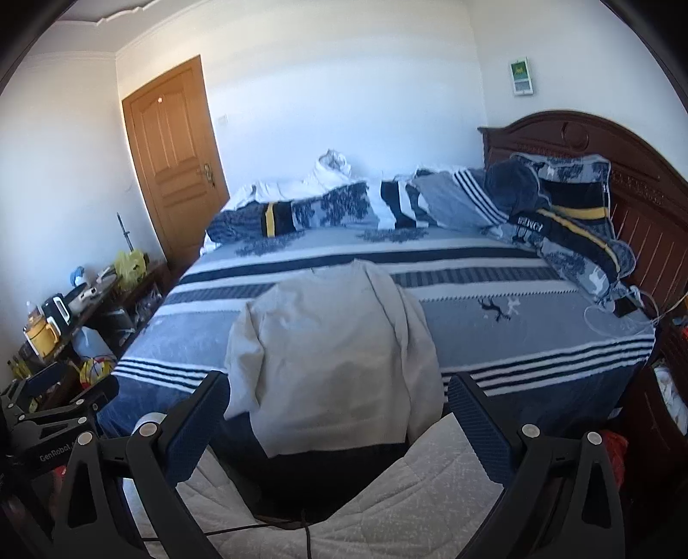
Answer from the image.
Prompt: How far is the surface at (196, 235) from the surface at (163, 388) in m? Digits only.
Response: 2.22

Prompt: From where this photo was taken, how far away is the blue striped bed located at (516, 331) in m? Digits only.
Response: 0.56

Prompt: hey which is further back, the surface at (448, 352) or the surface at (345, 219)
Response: surface at (345, 219)

